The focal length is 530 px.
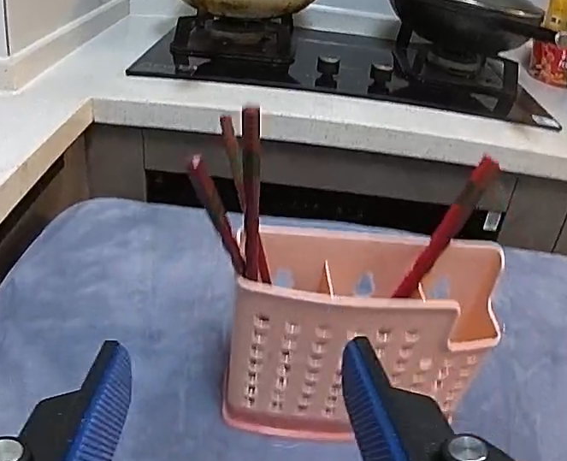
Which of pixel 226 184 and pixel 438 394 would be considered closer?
pixel 438 394

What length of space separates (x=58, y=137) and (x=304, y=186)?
1.216 feet

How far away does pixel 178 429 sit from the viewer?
0.366m

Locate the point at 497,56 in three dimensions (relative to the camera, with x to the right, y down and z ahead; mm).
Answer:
(419, -330, 919)

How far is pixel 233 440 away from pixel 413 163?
0.531 metres

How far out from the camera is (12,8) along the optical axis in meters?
0.679

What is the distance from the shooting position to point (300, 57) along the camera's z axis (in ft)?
3.139

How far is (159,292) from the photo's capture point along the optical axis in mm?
488

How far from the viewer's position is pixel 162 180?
0.818 metres

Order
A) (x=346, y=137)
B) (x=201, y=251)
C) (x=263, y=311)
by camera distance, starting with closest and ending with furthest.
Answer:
1. (x=263, y=311)
2. (x=201, y=251)
3. (x=346, y=137)

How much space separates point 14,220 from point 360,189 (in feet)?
1.639

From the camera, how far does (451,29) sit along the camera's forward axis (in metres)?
0.846

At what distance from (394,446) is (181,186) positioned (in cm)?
76.8

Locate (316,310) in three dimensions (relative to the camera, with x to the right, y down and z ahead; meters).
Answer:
(0.020, 0.046, 0.302)

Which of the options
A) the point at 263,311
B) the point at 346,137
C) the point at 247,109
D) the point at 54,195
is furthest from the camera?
the point at 346,137

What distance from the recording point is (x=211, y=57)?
90.4 cm

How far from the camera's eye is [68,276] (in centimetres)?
48.6

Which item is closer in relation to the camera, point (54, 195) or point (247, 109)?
point (247, 109)

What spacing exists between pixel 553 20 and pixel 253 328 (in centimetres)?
121.0

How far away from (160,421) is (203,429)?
3.4cm

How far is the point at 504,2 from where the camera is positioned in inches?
31.76

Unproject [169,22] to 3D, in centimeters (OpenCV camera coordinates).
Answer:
(-26.1, -48.9, 114.9)

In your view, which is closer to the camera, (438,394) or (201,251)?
(438,394)
